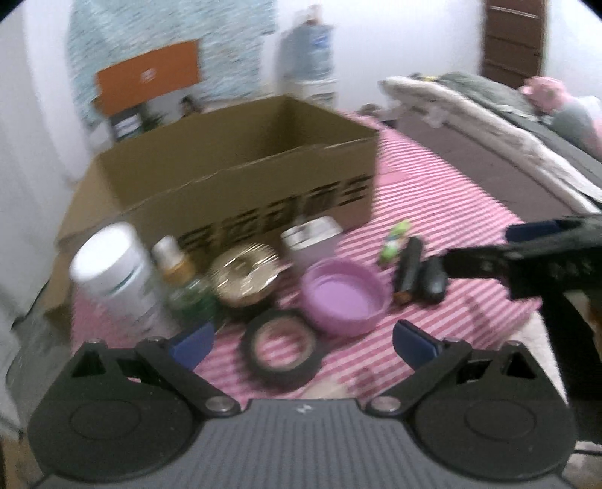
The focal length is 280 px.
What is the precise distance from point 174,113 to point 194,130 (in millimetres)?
905

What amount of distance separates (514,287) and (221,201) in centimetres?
20.4

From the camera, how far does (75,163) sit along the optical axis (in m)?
1.129

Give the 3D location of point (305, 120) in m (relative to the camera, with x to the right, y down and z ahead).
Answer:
(0.004, -0.196, 0.373)

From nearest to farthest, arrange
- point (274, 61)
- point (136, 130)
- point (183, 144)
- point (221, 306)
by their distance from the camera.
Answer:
1. point (221, 306)
2. point (183, 144)
3. point (136, 130)
4. point (274, 61)

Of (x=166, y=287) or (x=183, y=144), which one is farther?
(x=183, y=144)

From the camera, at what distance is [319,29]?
1.346m

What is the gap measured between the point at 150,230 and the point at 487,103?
858 millimetres

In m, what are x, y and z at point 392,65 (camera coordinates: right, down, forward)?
(0.757, -1.611, 1.878)

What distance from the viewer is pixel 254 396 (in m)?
0.188

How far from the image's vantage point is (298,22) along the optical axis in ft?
4.479

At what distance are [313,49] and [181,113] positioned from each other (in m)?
1.005

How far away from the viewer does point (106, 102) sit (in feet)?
2.645

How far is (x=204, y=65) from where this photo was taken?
1.441 metres

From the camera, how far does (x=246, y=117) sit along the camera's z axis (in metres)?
0.379

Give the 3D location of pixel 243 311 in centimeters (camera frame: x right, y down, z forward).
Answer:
(-4.8, 4.4, 22.1)

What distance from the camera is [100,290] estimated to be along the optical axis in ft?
0.471

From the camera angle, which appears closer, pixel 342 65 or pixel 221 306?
pixel 221 306

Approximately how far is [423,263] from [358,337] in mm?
104

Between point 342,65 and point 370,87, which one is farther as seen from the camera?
point 370,87

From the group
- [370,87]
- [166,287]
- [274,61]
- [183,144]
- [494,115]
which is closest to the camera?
[166,287]

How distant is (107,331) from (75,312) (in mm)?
68

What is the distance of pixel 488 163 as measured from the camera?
0.566 m
